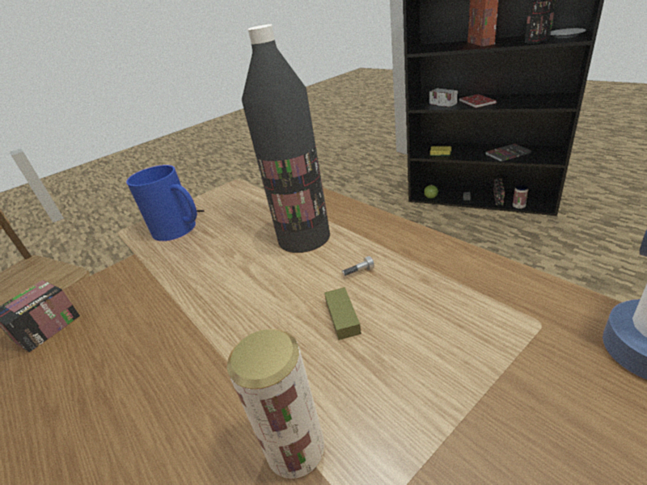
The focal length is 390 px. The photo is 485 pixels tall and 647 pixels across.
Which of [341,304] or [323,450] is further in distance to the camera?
[341,304]

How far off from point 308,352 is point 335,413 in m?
0.084

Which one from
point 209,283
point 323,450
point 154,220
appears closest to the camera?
point 323,450

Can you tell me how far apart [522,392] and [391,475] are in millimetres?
149

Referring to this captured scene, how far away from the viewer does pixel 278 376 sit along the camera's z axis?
0.263m

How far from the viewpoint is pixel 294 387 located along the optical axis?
0.277 metres

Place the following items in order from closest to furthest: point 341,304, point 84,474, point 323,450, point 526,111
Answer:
point 323,450, point 84,474, point 341,304, point 526,111

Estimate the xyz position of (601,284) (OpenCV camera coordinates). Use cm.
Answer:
(121.1, 18.2, 169.7)

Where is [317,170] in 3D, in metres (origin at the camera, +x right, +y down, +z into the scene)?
(-0.009, -0.105, 0.565)

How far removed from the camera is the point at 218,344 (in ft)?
1.562

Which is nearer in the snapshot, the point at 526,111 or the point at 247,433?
the point at 247,433

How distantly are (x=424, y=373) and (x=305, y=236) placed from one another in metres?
0.276

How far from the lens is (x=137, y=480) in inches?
13.92

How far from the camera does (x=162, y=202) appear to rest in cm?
66.6

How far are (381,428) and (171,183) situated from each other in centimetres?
51.8

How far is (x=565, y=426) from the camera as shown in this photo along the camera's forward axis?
13.29 inches

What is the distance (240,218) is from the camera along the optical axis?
0.734m

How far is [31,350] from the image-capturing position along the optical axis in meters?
0.517

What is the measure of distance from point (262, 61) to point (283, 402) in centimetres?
39.5

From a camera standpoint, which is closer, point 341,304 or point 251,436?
point 251,436

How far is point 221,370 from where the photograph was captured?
0.444m

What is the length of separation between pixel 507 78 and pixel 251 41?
2075mm

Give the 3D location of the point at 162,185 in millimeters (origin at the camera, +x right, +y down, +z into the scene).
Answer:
(-270, -96, 656)
